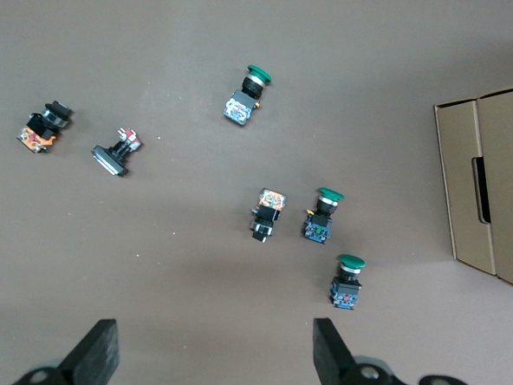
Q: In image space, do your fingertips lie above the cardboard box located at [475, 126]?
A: nope
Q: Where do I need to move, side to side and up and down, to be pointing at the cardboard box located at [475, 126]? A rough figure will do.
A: right 31 cm and up 13 cm
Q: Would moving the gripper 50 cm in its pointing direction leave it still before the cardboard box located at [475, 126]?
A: nope
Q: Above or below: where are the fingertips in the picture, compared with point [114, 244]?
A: below
